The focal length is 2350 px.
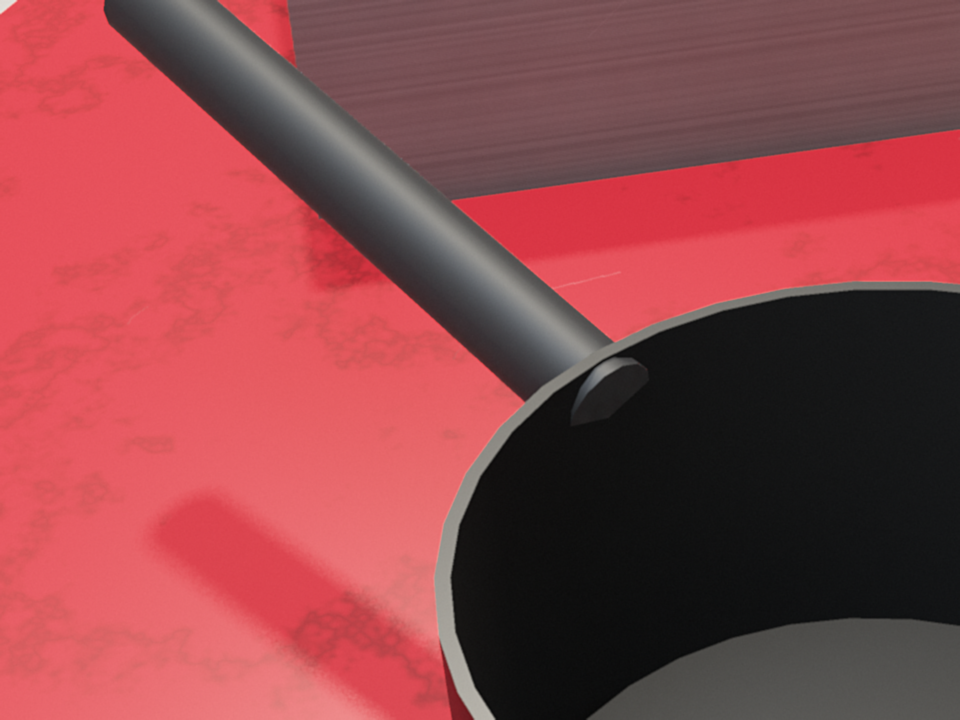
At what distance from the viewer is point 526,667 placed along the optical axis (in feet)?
1.599

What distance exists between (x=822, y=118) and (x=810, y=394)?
0.214 meters

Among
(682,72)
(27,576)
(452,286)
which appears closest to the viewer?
(452,286)

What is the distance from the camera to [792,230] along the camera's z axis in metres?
0.670

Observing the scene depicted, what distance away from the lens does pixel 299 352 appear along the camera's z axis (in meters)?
0.642

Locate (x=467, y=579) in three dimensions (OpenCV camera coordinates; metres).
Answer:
(-0.002, 0.042, 0.445)

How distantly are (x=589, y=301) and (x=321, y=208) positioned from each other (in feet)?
0.486

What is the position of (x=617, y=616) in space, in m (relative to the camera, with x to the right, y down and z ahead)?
(0.030, 0.056, 0.512)

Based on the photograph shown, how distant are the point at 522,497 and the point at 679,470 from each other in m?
0.048

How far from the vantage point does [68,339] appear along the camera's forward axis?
655 mm

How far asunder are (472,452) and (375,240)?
0.360 feet

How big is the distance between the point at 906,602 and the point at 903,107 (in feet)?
0.695

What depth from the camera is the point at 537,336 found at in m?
0.480

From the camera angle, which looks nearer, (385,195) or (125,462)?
(385,195)

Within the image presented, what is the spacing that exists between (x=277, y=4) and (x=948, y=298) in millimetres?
374

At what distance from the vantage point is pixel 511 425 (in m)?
0.458

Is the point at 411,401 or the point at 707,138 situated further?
the point at 707,138

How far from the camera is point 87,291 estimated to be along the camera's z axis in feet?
2.209

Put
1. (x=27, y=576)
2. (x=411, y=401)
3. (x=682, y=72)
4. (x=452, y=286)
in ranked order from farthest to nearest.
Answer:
(x=682, y=72)
(x=411, y=401)
(x=27, y=576)
(x=452, y=286)

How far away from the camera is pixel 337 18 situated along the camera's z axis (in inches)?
25.79

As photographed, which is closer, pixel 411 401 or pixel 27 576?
pixel 27 576

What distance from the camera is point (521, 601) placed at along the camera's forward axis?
478mm

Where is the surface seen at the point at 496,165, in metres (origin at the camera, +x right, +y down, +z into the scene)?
(0.005, -0.057, 0.691)
